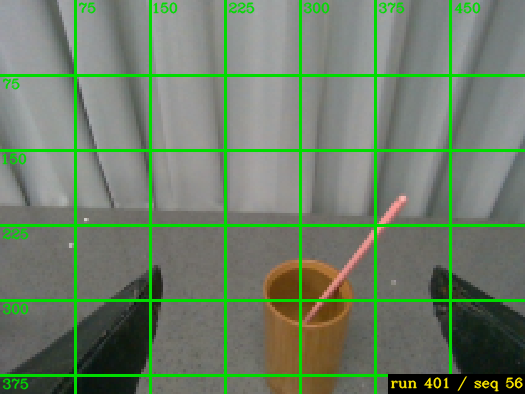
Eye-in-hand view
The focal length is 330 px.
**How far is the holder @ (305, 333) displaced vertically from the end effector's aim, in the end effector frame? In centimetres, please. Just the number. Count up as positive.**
-16.3

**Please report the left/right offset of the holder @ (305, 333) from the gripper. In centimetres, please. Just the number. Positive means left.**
-2.8

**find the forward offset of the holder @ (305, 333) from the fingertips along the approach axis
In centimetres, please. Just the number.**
10.5

